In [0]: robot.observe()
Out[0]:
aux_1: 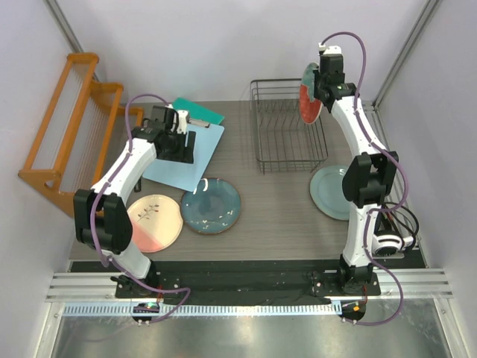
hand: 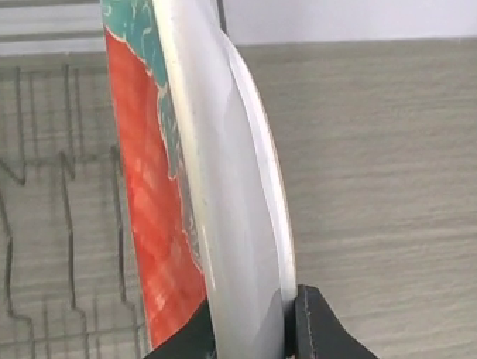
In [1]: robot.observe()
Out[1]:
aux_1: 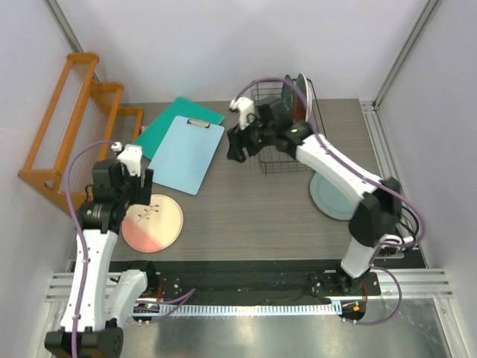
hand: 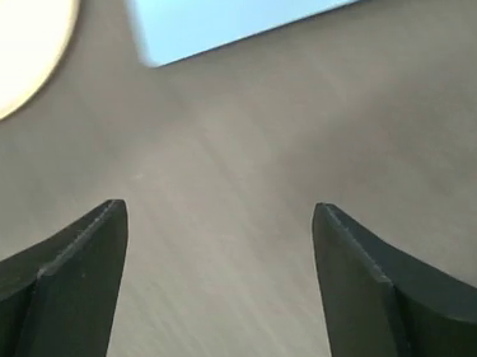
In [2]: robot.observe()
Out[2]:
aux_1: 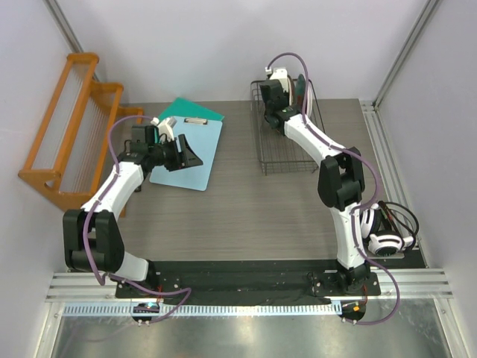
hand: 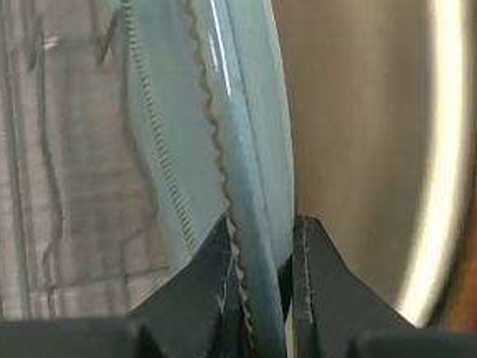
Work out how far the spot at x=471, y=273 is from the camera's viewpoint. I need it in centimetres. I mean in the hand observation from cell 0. 37.4cm
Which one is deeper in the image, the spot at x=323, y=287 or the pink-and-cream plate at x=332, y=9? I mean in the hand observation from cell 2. The pink-and-cream plate at x=332, y=9
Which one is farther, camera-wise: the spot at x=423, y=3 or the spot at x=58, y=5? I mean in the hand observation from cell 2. The spot at x=58, y=5
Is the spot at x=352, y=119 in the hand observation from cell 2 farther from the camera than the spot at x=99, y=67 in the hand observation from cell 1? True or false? False
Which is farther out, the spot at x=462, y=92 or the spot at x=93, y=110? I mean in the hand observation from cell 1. The spot at x=93, y=110
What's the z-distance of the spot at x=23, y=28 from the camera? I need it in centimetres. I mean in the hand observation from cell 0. 35.8cm
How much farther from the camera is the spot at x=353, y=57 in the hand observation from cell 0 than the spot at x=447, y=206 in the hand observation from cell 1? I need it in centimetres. 7.5cm
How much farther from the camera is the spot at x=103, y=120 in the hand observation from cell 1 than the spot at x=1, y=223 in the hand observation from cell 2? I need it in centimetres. 8.3cm
